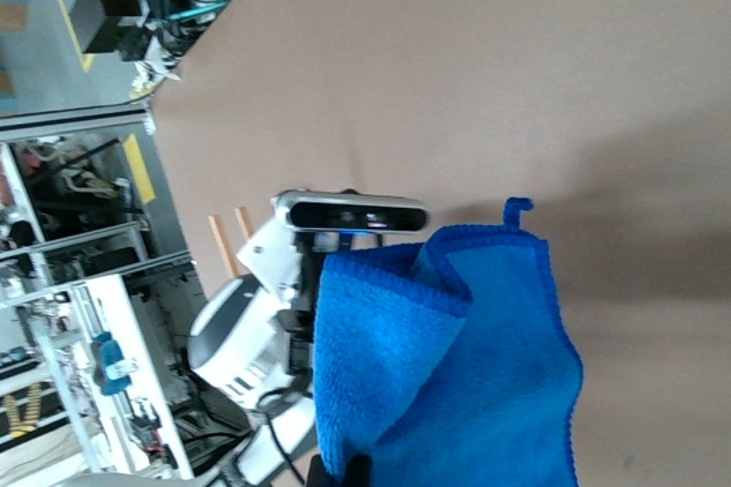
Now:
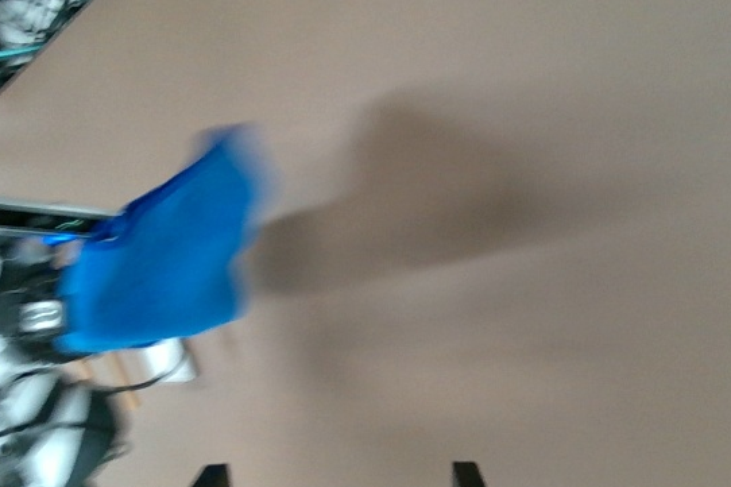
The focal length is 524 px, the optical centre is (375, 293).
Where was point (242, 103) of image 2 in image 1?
[417, 48]
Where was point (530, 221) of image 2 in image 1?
out of view
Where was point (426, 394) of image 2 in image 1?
[598, 374]
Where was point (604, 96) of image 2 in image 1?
out of view
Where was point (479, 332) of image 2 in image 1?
[674, 312]
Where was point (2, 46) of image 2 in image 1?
[192, 5]
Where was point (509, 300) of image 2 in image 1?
[720, 277]
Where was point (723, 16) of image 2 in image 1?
out of view
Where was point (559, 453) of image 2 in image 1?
out of view
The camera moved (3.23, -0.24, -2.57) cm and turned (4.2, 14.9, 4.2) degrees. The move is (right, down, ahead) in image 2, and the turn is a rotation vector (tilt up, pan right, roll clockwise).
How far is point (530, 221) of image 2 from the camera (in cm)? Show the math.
Match in image 1: out of view, so can't triangulate
Depth ≈ 46.1 cm
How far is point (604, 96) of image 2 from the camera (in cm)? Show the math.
Match in image 1: out of view, so can't triangulate
Depth ≈ 39.9 cm
